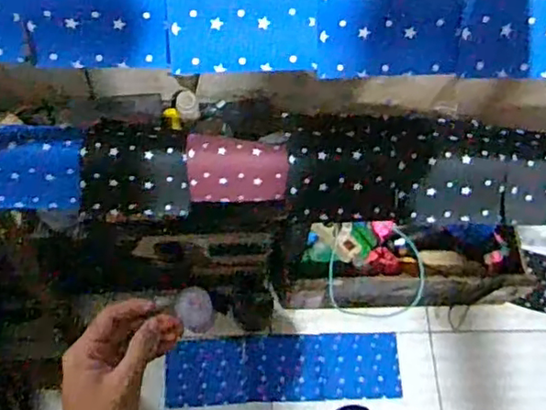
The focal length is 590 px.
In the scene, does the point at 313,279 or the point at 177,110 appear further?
the point at 313,279

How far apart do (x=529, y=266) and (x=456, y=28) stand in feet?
3.546

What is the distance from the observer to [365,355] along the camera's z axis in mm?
1616

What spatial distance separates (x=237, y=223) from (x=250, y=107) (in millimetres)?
410

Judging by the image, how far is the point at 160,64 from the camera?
23.82 inches

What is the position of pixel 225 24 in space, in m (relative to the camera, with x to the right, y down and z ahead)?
(-0.048, -0.183, 0.577)

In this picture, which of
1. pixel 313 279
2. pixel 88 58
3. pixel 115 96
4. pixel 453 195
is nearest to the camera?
pixel 88 58

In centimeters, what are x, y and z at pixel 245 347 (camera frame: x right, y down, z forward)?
(-7.4, 35.3, 160.1)

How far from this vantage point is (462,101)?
49.23 inches

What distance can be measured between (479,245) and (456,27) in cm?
105.5

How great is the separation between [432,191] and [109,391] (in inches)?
21.14

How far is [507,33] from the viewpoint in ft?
1.982

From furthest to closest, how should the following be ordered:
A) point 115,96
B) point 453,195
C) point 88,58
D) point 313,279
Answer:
1. point 313,279
2. point 115,96
3. point 453,195
4. point 88,58

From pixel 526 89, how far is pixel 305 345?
83.8 cm

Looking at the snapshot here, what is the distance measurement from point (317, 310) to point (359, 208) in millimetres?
782

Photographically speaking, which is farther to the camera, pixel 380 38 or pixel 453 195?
pixel 453 195

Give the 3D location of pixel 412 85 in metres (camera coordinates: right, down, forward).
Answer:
(0.296, -0.258, 1.258)

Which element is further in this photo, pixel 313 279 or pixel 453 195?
pixel 313 279

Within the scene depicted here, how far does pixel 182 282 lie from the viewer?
153.0cm

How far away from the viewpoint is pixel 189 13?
0.570 metres

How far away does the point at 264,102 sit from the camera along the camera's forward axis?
120.9 cm

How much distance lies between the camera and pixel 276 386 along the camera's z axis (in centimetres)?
160.5

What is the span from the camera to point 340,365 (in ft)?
5.306
